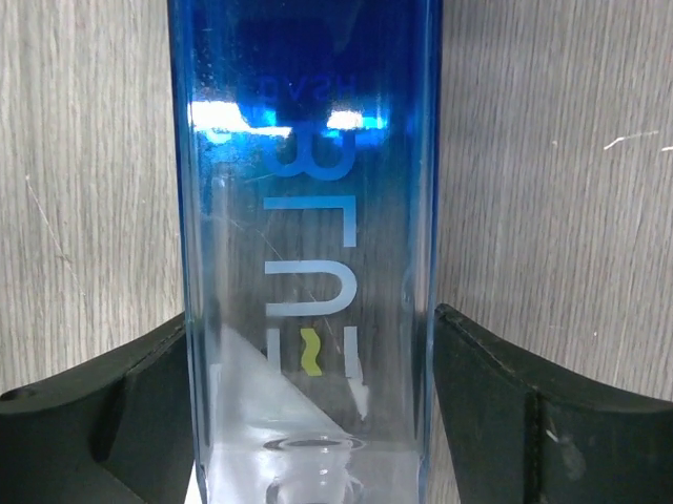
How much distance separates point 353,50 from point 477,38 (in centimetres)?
7.7

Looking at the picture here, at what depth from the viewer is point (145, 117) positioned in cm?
15.6

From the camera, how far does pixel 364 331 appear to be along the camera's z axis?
0.374ft

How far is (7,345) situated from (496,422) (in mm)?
171

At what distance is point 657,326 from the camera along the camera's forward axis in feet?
0.578

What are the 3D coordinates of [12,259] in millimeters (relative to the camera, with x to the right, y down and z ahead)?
(-117, 3, 160)

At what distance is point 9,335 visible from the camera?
164 mm

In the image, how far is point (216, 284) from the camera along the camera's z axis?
110 millimetres

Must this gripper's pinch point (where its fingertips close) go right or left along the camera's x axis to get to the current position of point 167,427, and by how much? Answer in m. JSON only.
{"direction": "left", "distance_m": 0.034}

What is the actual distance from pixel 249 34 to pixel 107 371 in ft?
0.254

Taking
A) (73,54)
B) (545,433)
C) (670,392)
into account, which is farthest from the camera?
(670,392)

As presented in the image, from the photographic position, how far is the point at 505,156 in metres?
0.164

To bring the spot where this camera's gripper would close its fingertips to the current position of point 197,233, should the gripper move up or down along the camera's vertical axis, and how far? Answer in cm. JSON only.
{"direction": "up", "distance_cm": 2.4}

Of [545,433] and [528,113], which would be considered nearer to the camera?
[545,433]

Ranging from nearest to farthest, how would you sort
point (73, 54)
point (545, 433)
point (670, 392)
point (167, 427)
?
1. point (545, 433)
2. point (167, 427)
3. point (73, 54)
4. point (670, 392)

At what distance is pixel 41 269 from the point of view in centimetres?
16.1

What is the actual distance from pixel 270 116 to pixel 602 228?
13.3cm

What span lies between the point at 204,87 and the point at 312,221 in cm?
3.9

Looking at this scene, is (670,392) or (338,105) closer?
(338,105)

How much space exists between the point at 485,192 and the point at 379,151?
0.241 feet

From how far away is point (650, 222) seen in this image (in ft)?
0.558

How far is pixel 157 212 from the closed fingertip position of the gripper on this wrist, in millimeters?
69

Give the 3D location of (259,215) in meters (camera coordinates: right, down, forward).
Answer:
(-0.018, -0.009, 0.108)

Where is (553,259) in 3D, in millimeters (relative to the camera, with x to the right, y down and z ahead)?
(81, 3, 170)

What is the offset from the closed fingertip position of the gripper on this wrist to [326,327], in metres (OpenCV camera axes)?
(0.003, -0.001, -0.036)

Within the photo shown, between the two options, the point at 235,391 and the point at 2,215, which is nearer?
the point at 235,391

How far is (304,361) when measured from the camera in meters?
0.114
